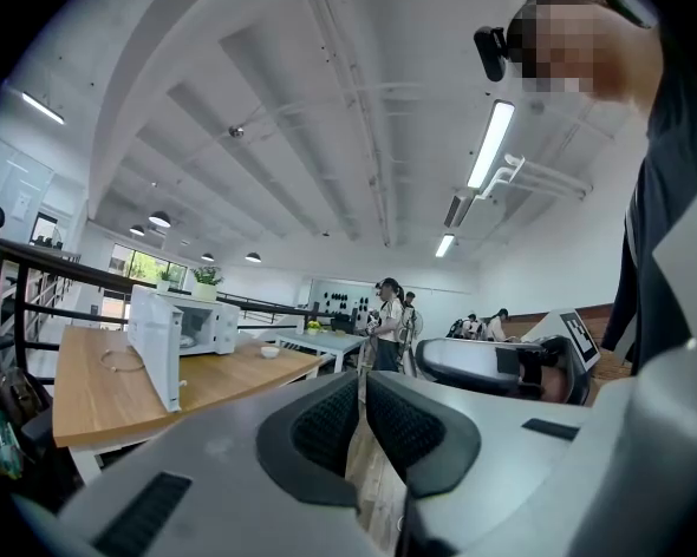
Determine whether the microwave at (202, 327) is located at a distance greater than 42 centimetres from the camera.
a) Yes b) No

a

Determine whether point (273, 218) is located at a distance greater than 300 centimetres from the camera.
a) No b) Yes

b

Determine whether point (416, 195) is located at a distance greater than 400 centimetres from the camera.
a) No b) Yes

a

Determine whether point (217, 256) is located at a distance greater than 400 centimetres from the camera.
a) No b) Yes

b

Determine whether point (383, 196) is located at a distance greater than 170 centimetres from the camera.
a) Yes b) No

a

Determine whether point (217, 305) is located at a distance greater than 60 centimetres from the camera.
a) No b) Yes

b

